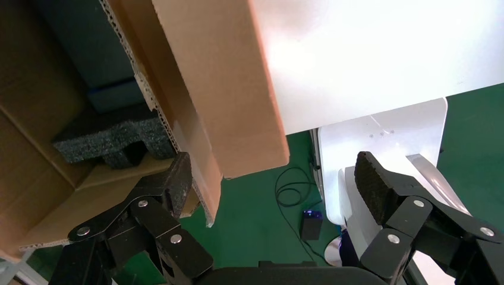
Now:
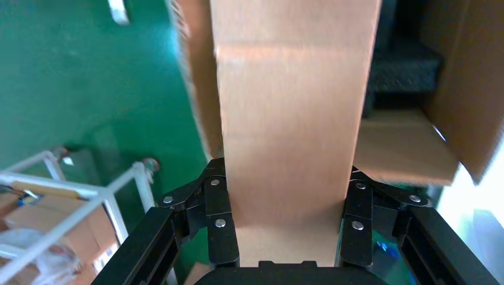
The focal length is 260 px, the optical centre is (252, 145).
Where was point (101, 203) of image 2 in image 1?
[15, 279]
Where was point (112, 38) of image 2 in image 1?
out of view
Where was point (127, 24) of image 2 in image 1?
out of view
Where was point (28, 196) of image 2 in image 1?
out of view
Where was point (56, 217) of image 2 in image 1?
out of view
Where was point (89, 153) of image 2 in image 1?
out of view
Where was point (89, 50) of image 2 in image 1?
out of view
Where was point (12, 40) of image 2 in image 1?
out of view
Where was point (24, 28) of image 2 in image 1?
out of view
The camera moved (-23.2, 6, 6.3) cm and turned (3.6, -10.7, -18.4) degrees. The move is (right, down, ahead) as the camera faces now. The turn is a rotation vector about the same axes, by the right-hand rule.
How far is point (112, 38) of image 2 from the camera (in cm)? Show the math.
In image 1: out of view, so can't triangulate
Depth ~ 131.8 cm
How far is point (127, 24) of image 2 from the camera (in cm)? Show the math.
In image 1: out of view, so can't triangulate
Depth ~ 125.1 cm
